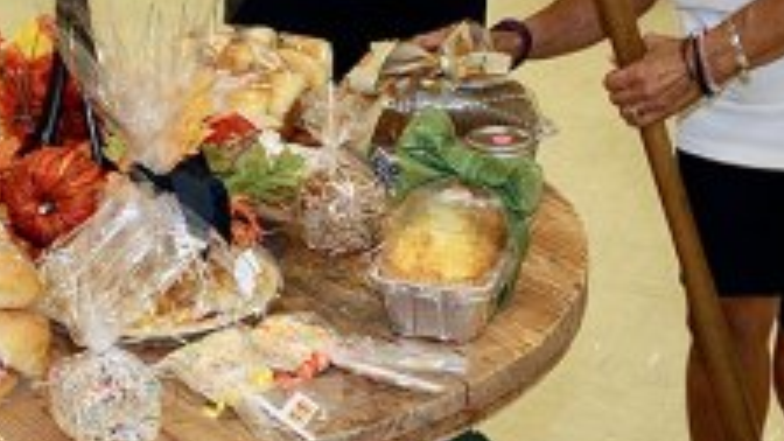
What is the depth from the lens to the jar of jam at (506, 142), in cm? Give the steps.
Opposite edges: (464, 138), (537, 141)
True span parallel to the image plane ~ 7.8 cm
Apparent span = sqrt((537 - 464)**2 + (141 - 138)**2) = 73 px
Focal length ~ 1870 px
Depth = focal length * true span / apparent span = 1870 * 7.8 / 73 = 199.8 cm
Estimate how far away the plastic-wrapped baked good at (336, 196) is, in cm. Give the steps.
Opposite edges: (342, 148), (342, 257)
True span parallel to the image plane ~ 11.6 cm
Apparent span = 257 - 148 = 109 px
Depth = focal length * true span / apparent span = 1870 * 11.6 / 109 = 199.0 cm
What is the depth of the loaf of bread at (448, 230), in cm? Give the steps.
Opposite edges: (379, 239), (507, 239)
True span parallel to the image plane ~ 12.5 cm
Apparent span = 507 - 379 = 128 px
Depth = focal length * true span / apparent span = 1870 * 12.5 / 128 = 182.6 cm
